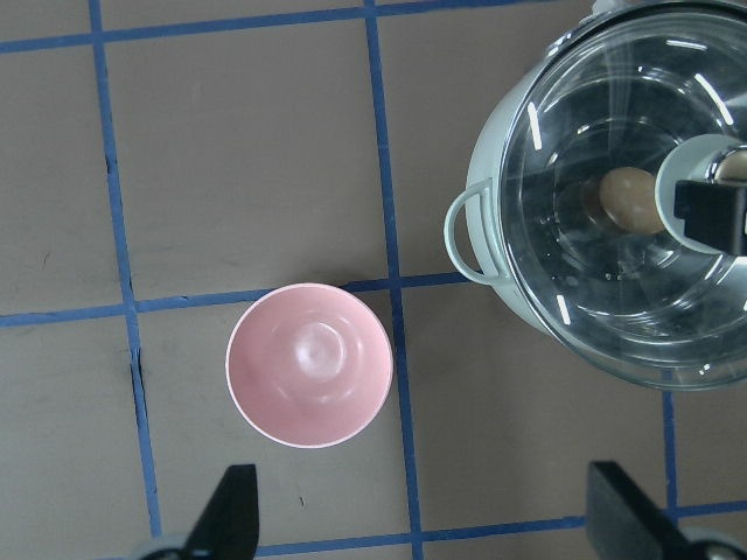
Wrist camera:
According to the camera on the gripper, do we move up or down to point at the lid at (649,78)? Up
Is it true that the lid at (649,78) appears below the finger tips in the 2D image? No
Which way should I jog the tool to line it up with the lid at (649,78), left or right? Right
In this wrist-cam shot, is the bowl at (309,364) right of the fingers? No
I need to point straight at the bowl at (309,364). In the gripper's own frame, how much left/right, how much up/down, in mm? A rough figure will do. 72 mm to the left, 50 mm down
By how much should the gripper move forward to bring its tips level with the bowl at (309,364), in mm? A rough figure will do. 316 mm
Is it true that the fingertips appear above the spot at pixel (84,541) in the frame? Yes
